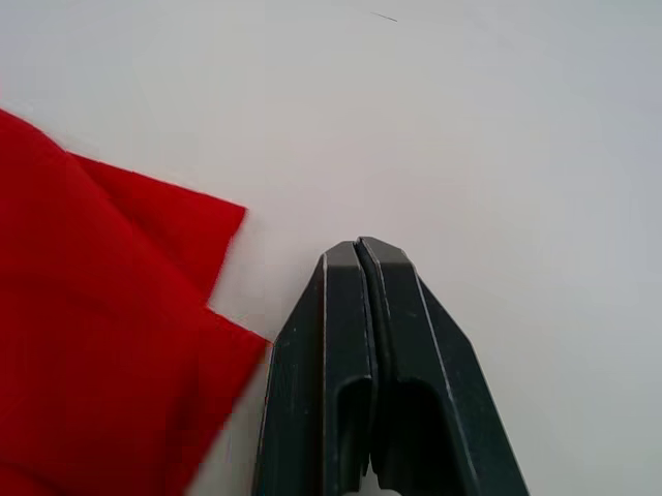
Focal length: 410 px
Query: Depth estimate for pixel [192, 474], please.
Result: Estimated at 74 millimeters.
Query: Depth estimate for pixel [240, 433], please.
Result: Estimated at 80 millimeters.
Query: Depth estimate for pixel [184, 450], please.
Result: Estimated at 75 millimeters.
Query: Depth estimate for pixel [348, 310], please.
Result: Estimated at 64 millimeters.
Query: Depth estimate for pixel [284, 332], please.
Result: Estimated at 64 millimeters.
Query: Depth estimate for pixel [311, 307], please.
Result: Estimated at 69 millimeters.
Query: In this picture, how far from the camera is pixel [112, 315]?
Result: About 87 millimeters from the camera.
